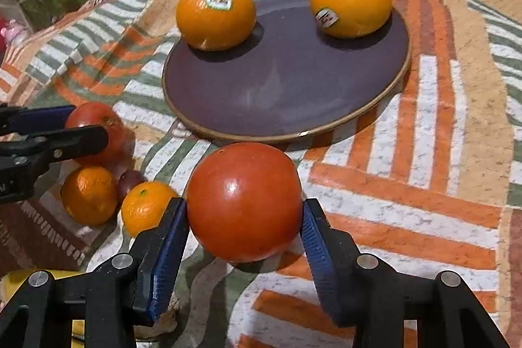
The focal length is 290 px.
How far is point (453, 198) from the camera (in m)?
0.120
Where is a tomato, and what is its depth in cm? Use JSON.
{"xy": [243, 197], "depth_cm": 9.8}
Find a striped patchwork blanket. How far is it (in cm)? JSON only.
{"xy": [483, 171], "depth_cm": 11.7}
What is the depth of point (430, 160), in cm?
13.1
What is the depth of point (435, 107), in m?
0.140
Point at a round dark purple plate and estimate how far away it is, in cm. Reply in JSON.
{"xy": [293, 82], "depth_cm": 19.5}
